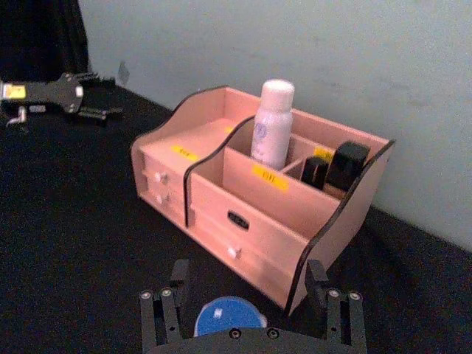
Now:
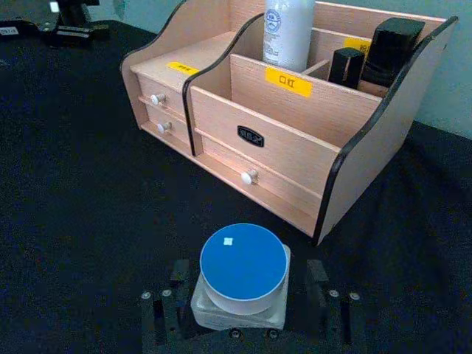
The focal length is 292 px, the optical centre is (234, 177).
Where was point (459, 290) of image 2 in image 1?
out of view
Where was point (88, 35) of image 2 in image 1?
[105, 117]
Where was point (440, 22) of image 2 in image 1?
[383, 144]
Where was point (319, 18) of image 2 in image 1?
[296, 125]
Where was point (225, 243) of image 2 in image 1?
[215, 315]
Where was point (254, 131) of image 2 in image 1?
[242, 216]
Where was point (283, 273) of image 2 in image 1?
hidden
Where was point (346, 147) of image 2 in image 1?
[312, 240]
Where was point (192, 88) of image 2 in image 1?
[192, 174]
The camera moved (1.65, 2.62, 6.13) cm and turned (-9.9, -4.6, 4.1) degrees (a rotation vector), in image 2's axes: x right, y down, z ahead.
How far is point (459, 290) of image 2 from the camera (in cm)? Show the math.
Match in image 1: out of view, so can't triangulate
Depth ≈ 21.1 cm
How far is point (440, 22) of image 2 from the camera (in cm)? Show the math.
Match in image 1: (383, 144)
Lens distortion: small
Without the rotation = (383, 144) rotated by (9.9, 4.6, -4.1) degrees = (416, 76)
Parallax in y = 76 - 22 = 54 px
Pixels from centre = 76 - 177 = -101 px
Depth = (focal length × move down - pixels from centre × move ahead) / parallax = (292 × 2.62 - (-101) × 6.13) / 54 = (765.04 - (-619.13)) / 54 = 1384.17 / 54 = 25.6 cm
